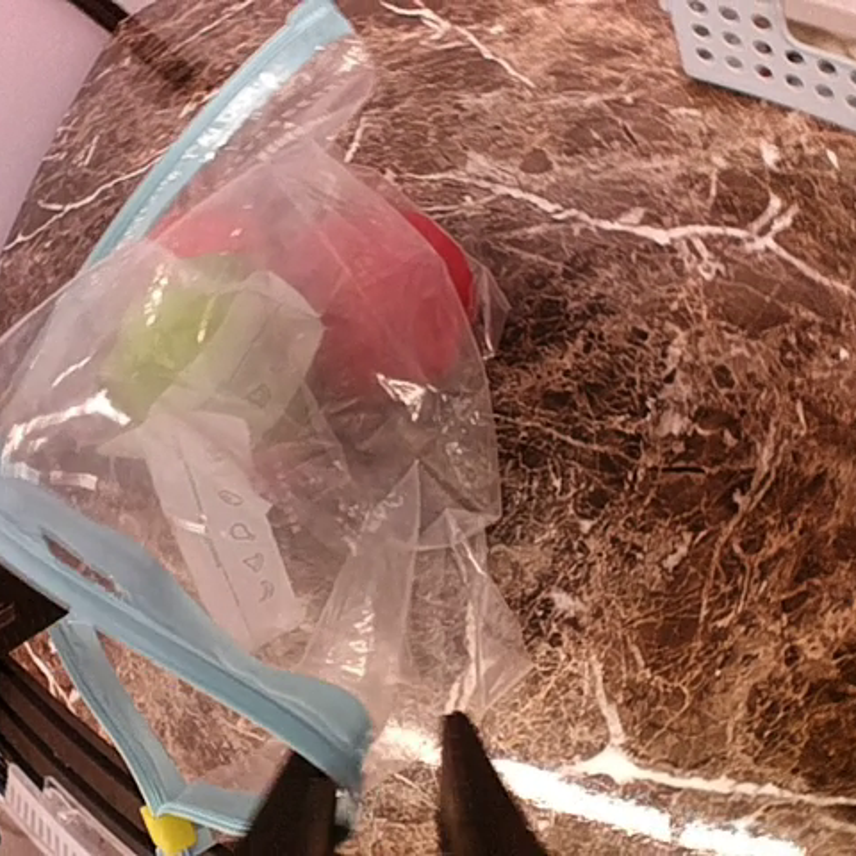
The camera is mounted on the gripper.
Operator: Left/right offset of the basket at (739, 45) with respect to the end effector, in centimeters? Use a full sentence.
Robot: The lateral shift required before the jaws line up with the basket at (739, 45) is 15.2 centimeters right.
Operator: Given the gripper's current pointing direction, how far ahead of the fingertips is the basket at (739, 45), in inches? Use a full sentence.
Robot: Ignoring sideways offset, the basket at (739, 45) is ahead of the fingertips along the gripper's pointing direction by 7.5 inches.
